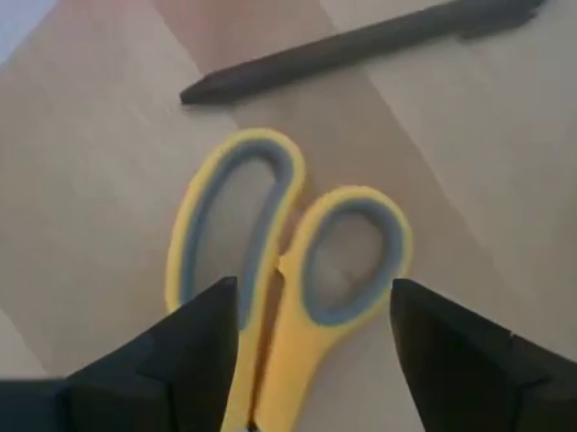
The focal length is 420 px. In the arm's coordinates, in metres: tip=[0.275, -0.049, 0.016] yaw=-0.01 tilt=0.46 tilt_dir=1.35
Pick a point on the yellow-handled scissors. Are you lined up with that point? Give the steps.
Yellow-handled scissors: at (297, 341)
Where the gripper would land: (304, 296)
Gap right in the image ≈ -0.002 m
Gap up in the image ≈ -0.014 m
Image right, in the arm's axes = (cos(yaw), sin(yaw)) = (cos(-0.01), sin(-0.01)) = (1.000, -0.010)
Image up, in the arm's axes = (-sin(yaw), cos(yaw)) = (0.010, 1.000)
Move = gap right × image right + gap up × image up = -0.002 × (1.000, -0.010) + (-0.014) × (0.010, 1.000) = (-0.002, -0.014) m
Goal = tip + move = (0.275, -0.049) + (-0.002, -0.014) = (0.273, -0.063) m
Distance to move = √((-0.002)² + (-0.014)²) = 0.014 m
Lined up (within 0.02 m)? 0.014 < 0.02, so yes
